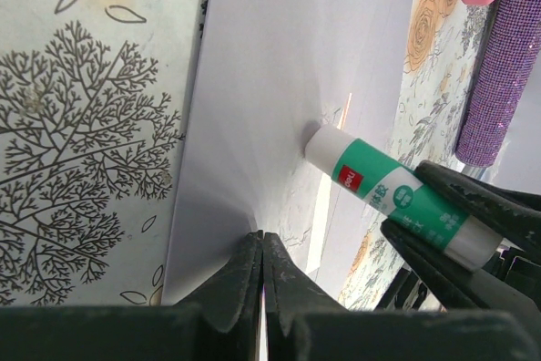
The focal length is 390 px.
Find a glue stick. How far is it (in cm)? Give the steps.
Location: (369, 173)
Endpoints: (313, 135), (490, 255)
Size in pixels = √((490 − 313)² + (255 − 135)²) = 214 px
True size ≈ 7.4 cm
Depth = focal length × true size / size in pixels = 390 × 7.4 / 214 = 13.5 cm
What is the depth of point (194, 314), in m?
0.04
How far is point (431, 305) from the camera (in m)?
0.48
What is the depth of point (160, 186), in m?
0.11
